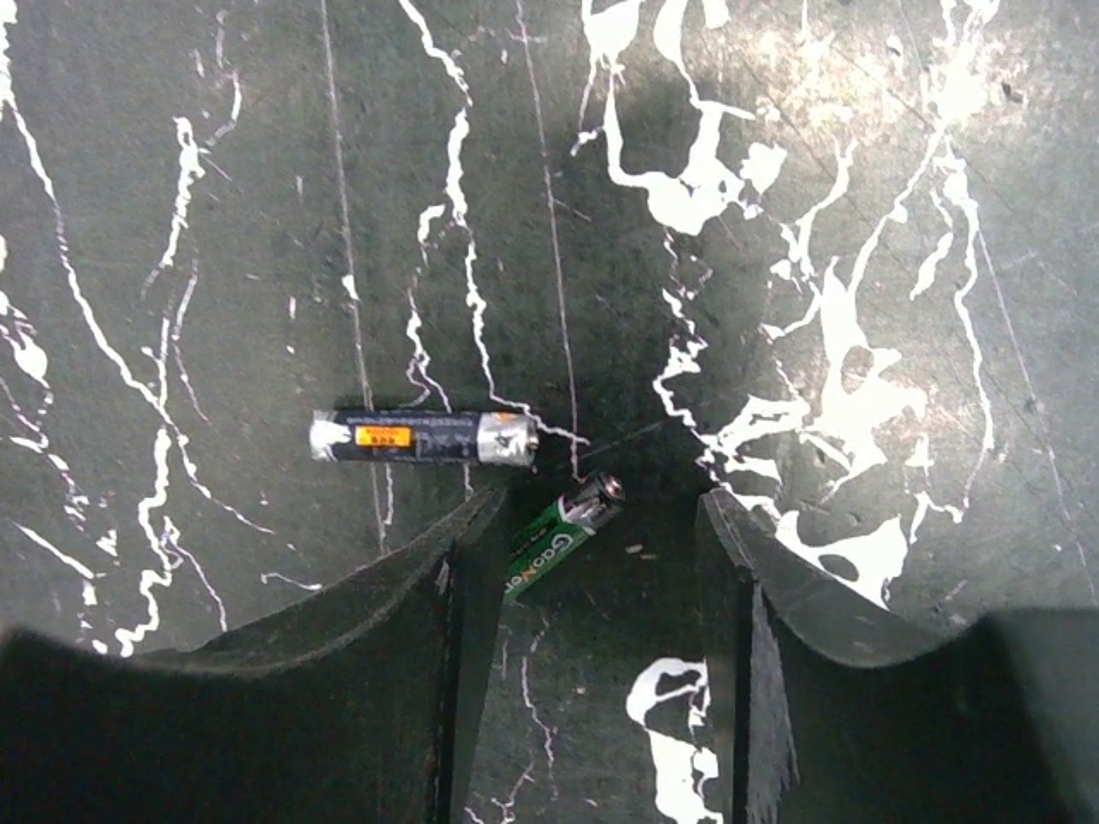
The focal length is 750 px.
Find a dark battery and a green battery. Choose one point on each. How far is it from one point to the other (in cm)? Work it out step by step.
Dark battery: pixel (411, 436), depth ≈ 14.1 cm
Green battery: pixel (589, 507), depth ≈ 14.6 cm
Gap in the image plane ≈ 3.6 cm
Depth gap = 14.6 - 14.1 = 0.5 cm
Total distance = sqrt(gap in the image plane^2 + depth gap^2) = sqrt(3.6^2 + 0.5^2) = 3.6 cm
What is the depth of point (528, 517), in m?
0.155
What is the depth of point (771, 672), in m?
0.068
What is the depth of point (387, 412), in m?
0.143
